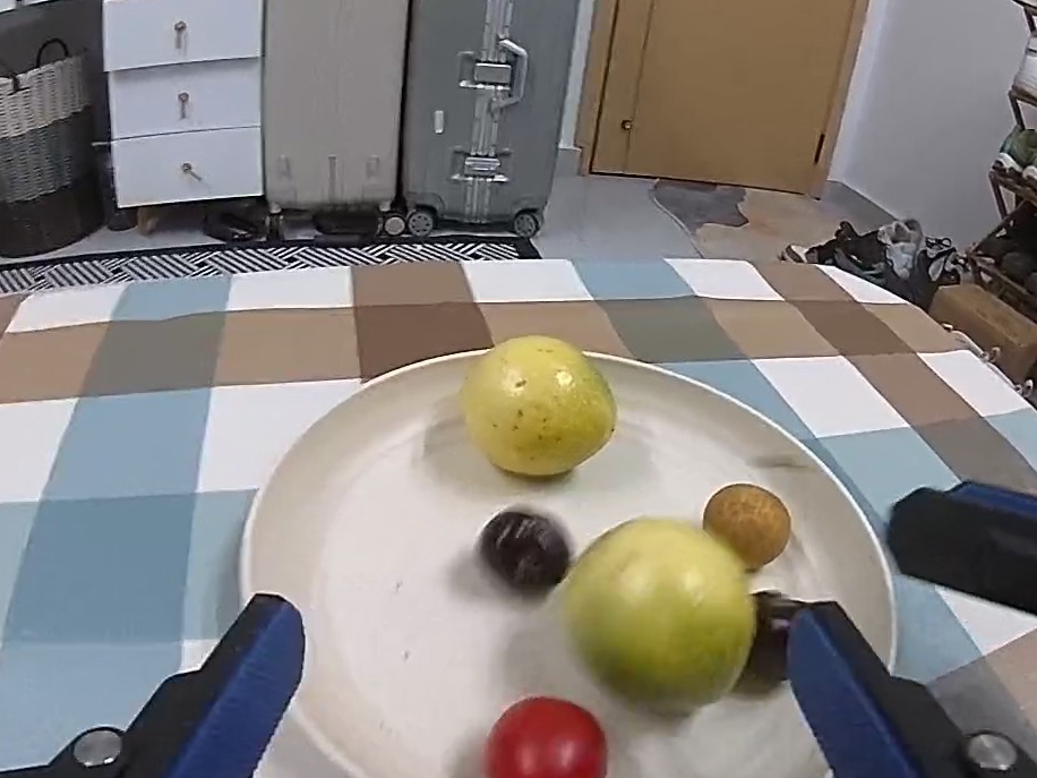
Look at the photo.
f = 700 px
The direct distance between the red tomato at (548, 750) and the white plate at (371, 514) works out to 11.0 centimetres.
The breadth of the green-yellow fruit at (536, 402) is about 4.7 centimetres.
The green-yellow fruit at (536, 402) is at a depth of 22.4 centimetres.
